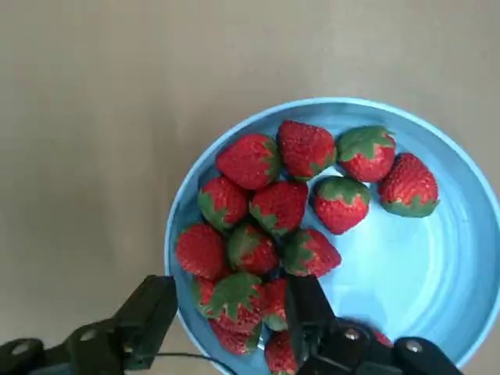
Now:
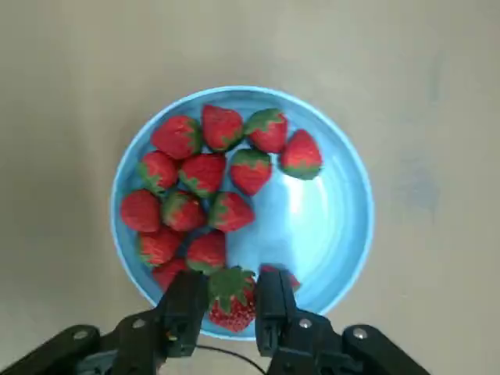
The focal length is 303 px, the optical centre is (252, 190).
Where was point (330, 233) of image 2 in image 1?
[436, 283]
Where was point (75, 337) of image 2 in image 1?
on the gripper
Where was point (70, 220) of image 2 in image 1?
[115, 252]
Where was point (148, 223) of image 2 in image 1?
[209, 266]
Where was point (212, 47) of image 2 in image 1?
[292, 47]
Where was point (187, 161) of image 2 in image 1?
[261, 192]
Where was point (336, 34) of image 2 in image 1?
[459, 27]
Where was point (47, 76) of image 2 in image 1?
[94, 86]
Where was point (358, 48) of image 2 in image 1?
[489, 44]
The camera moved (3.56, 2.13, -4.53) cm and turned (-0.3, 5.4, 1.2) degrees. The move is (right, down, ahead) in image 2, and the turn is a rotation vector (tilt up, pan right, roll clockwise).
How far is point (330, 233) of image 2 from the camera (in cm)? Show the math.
In image 1: (436, 283)
Lens distortion: small
With the camera's turn undone = (436, 283) rotated by (0.3, -5.4, -1.2) degrees = (400, 273)
Disparity in x = 400 - 330 = 70 px
Pixels from centre = 400 - 252 = 148 px
Depth = (focal length * move right - pixels from centre * move ahead) / disparity = (303 * 3.56 - 148 * (-4.53)) / 70 = (1078.68 - (-670.44)) / 70 = 1749.12 / 70 = 25.0 cm
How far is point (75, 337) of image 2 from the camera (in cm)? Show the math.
In image 1: it moves with the camera, so can't triangulate
Depth by eye ~ 9.1 cm
